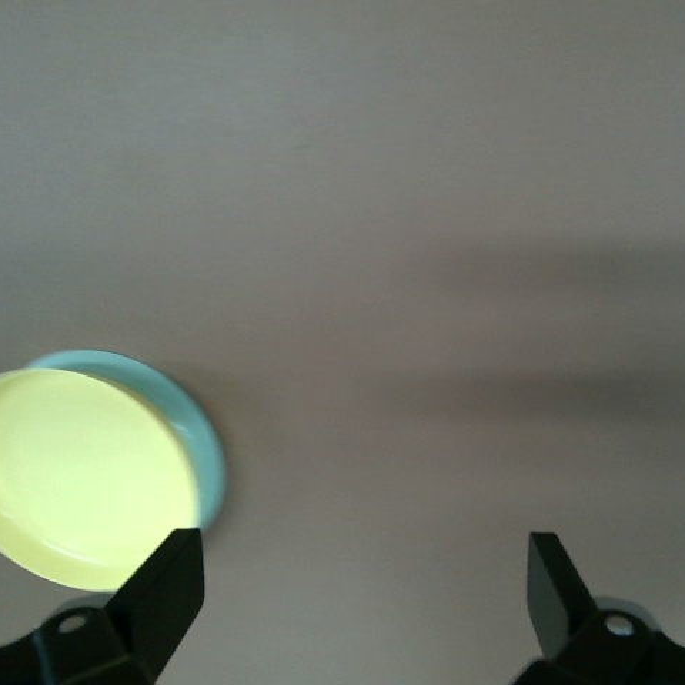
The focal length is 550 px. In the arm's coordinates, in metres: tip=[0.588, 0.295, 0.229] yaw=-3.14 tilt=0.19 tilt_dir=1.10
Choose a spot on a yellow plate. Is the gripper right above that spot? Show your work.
Yellow plate: at (70, 478)
Where the gripper would land: (418, 338)
Gap right in the picture ≈ -0.267 m
Gap up in the picture ≈ -0.113 m
Picture right, in the arm's axes = (cos(yaw), sin(yaw)) = (cos(-3.14), sin(-3.14)) = (-1.000, -0.002)
Picture up, in the arm's axes = (-sin(yaw), cos(yaw)) = (0.002, -1.000)
Move = gap right · picture right + gap up · picture up = -0.267 · (-1.000, -0.002) + (-0.113) · (0.002, -1.000) = (0.267, 0.114) m
Target = tip + move = (0.588, 0.295) + (0.267, 0.114) = (0.855, 0.409) m
Distance to move = √(0.267² + 0.114²) = 0.290 m
Lined up (within 0.02 m)? 0.290 ≥ 0.02, so no
